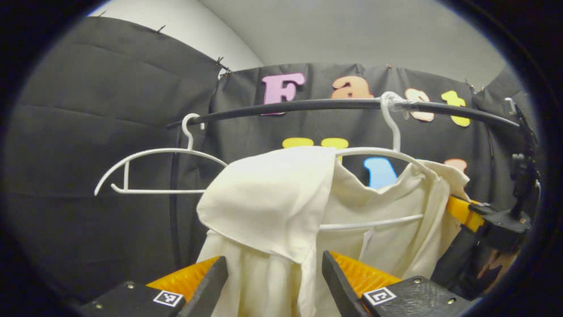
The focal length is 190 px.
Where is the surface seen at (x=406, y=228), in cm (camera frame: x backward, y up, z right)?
(-18.4, -10.3, 17.2)

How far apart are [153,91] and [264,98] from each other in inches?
26.03

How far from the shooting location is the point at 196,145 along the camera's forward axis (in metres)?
0.99

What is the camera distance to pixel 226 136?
102.3 cm

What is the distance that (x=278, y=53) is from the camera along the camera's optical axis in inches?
85.49

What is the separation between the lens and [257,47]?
2.08m

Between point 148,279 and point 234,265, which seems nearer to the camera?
point 234,265

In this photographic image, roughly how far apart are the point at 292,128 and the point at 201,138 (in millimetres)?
552

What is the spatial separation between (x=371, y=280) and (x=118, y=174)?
902 millimetres

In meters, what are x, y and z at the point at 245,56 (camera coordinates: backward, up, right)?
(-1.918, 1.460, -0.423)

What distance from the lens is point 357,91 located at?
2.884ft

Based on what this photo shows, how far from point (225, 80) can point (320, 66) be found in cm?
68.5

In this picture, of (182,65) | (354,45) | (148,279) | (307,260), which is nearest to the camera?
(307,260)

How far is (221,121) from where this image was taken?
1.04m

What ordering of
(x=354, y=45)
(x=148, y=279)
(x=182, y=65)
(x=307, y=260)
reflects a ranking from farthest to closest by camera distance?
(x=354, y=45), (x=182, y=65), (x=148, y=279), (x=307, y=260)

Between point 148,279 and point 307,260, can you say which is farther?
point 148,279

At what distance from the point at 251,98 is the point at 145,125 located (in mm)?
650

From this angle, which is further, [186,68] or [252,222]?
[186,68]

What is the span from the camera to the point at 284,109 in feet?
0.90

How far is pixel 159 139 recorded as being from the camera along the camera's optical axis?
777 millimetres

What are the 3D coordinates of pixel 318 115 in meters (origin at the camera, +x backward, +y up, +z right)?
(-0.918, 0.259, 0.198)

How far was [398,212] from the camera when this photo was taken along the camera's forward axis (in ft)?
0.61

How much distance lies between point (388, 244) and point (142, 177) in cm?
94.2
